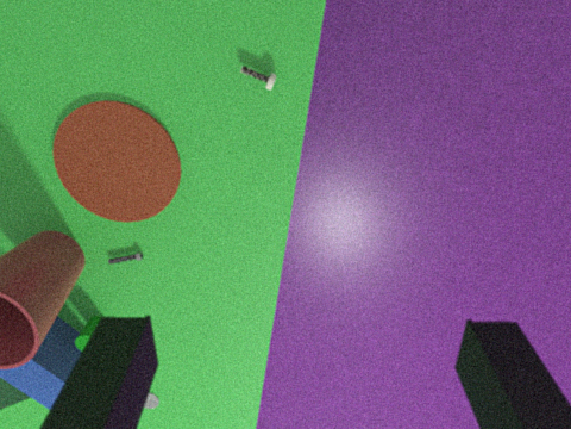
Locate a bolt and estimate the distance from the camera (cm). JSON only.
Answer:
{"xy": [259, 76], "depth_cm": 31.6}

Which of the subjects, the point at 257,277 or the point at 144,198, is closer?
the point at 144,198

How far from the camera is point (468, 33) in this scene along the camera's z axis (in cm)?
101.2

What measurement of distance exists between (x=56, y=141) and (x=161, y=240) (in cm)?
11.2

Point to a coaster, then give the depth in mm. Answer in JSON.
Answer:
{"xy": [117, 161], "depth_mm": 350}

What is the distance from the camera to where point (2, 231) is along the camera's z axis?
1.264ft

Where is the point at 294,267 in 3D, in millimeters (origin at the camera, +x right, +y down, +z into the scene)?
(26, 154, 1292)

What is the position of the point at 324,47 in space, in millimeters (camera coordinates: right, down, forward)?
(90, -387, 1034)

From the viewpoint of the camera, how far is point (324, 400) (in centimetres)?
151.5

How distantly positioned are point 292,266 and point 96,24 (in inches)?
40.55

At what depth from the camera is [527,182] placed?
1.159 metres

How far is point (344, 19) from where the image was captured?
1.007 metres

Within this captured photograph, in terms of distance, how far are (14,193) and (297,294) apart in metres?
1.031

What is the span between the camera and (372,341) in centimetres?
139.9

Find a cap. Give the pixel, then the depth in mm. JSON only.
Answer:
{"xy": [87, 333], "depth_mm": 399}

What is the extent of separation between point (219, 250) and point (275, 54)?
16.8 centimetres

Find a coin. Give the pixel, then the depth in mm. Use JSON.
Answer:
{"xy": [152, 400], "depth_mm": 464}

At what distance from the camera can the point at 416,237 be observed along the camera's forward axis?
1.238 m

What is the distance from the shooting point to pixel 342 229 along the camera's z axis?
1.234 meters
